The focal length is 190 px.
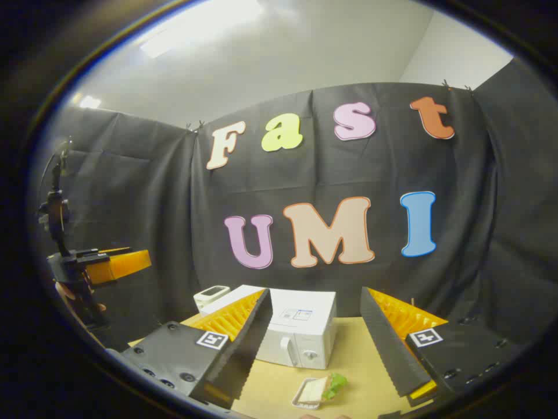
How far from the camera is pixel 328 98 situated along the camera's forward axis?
2.513 ft

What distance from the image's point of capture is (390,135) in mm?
636

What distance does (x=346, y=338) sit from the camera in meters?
0.545

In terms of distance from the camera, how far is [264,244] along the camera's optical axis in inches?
34.49

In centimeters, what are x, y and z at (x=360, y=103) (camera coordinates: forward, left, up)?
(69.4, -35.7, 58.5)

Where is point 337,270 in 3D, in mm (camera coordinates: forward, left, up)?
(728, -241, -296)

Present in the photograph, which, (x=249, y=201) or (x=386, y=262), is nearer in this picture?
(x=386, y=262)

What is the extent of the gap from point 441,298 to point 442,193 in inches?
22.60

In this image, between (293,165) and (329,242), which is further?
(293,165)

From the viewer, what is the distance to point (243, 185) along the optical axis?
937mm

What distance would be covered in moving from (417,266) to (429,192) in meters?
0.361

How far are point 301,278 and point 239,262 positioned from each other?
13.82 inches

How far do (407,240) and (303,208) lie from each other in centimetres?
46.3

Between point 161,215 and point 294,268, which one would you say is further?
point 161,215

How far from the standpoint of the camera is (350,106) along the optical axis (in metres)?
0.715

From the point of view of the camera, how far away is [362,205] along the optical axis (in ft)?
2.240

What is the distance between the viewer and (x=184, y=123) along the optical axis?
3.813ft

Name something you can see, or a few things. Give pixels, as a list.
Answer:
- table (350, 355)
